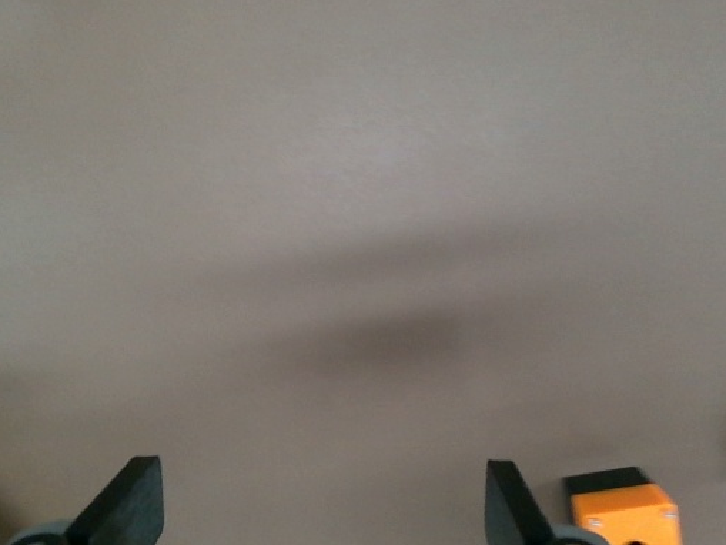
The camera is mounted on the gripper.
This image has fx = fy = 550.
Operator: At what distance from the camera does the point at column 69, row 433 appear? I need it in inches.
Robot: 20.9 inches.
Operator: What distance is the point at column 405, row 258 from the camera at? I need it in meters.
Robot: 0.488 meters.
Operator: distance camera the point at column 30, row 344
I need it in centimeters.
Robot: 52.0 centimeters.
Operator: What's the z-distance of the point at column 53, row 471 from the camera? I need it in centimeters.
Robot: 53.9 centimeters.
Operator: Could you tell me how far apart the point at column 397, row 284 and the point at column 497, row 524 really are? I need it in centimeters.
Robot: 35.9 centimeters.
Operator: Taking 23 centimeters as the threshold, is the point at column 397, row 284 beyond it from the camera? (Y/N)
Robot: Y.
